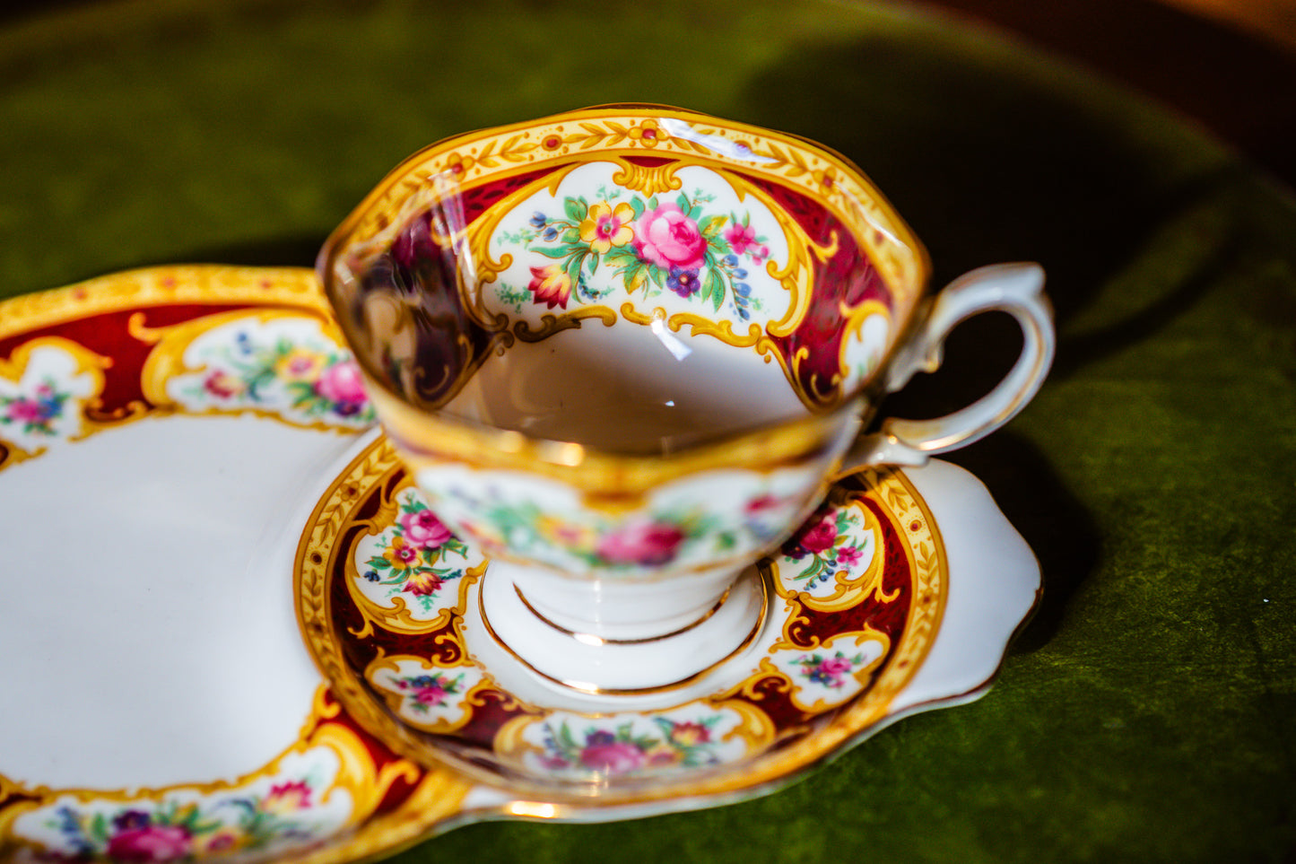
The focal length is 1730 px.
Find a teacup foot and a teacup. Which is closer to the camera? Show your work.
Teacup foot: pixel (618, 653), depth ≈ 27.0 cm
Teacup: pixel (644, 365), depth ≈ 30.4 cm
Depths: 27.0 < 30.4
Answer: teacup foot
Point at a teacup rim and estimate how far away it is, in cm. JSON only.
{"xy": [626, 461], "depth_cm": 22.9}
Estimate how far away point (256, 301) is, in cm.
33.1
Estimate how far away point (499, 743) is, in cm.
25.9
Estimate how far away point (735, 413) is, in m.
0.300
